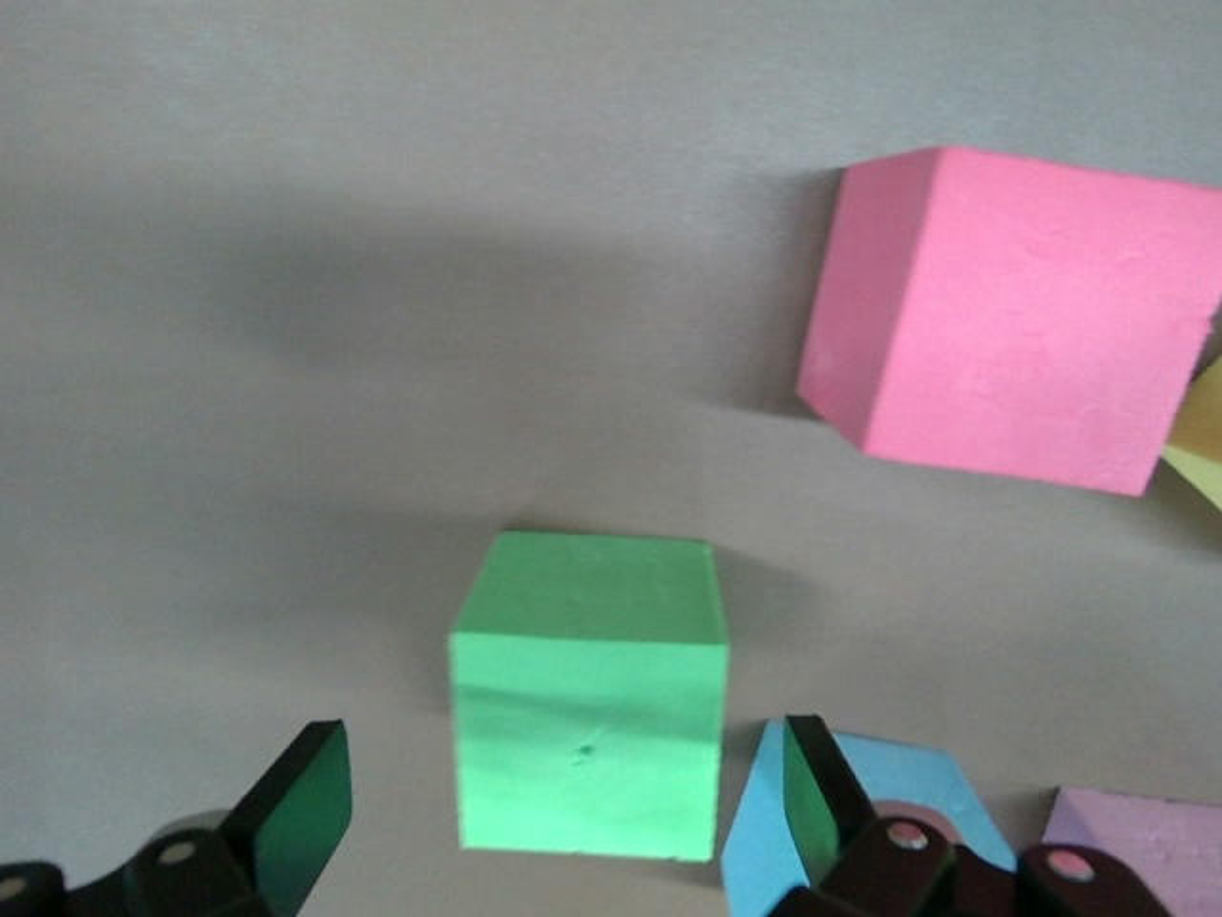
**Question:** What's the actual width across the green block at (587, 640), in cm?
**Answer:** 6 cm

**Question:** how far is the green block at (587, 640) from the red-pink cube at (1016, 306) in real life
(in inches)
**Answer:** 4 in

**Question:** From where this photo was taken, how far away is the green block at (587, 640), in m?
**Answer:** 0.17 m

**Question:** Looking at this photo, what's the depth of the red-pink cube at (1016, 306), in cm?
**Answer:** 14 cm

